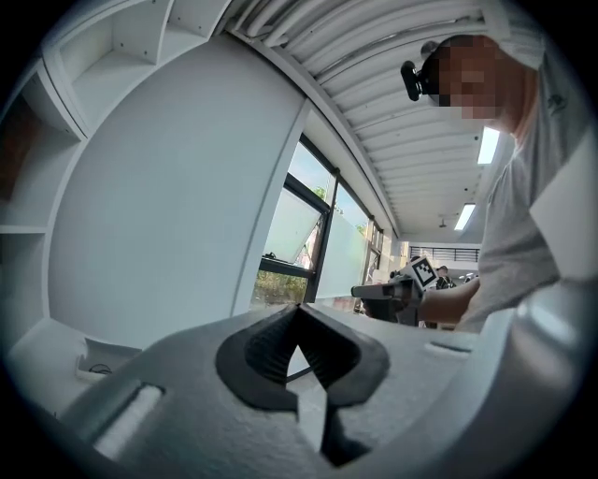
the point at [377, 271]/the point at [387, 140] closer to camera:
the point at [387, 140]
range to the point at [391, 264]:
3.12 m
the point at [328, 139] depth:
1.43 m
